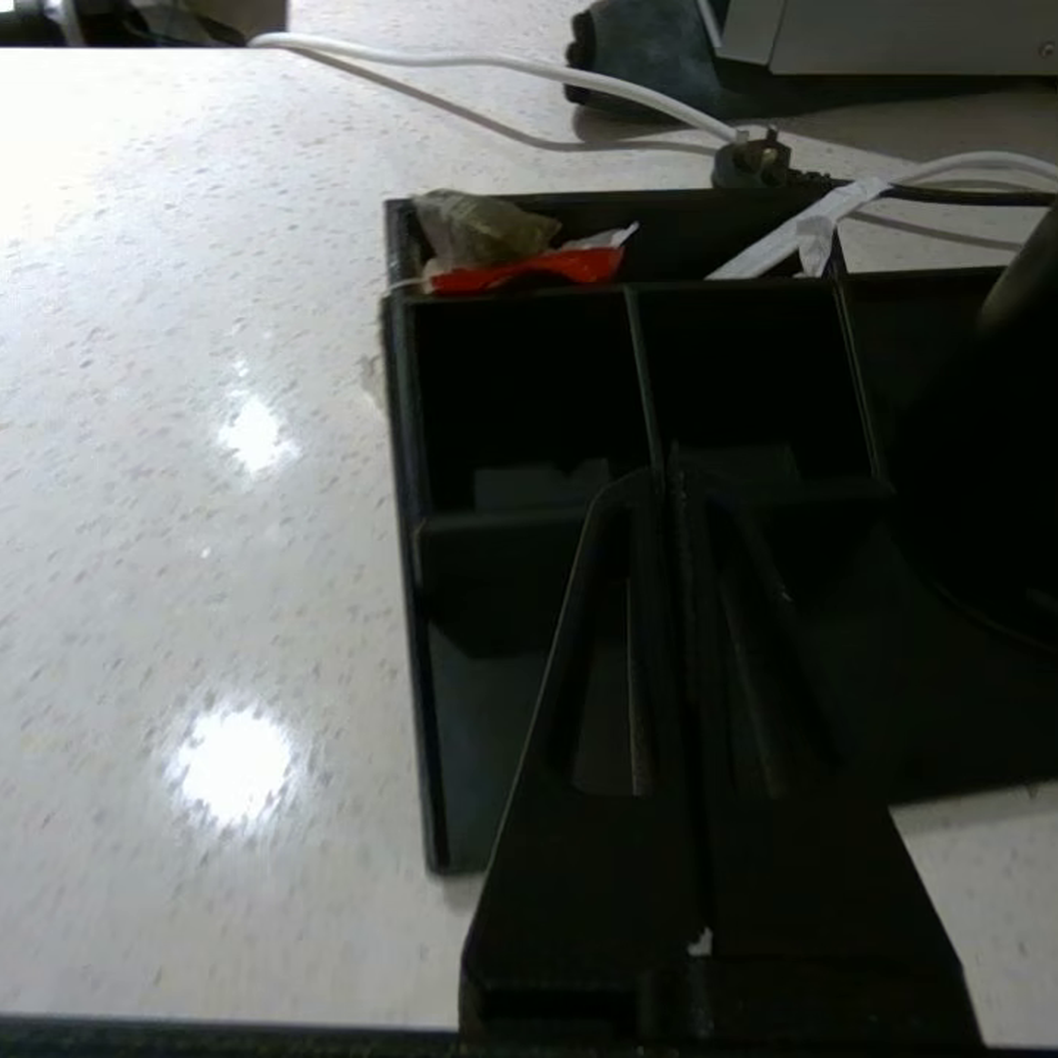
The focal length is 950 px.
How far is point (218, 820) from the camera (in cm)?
30.1
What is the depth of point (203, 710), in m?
0.317
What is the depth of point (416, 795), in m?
0.312
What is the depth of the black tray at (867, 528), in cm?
33.0
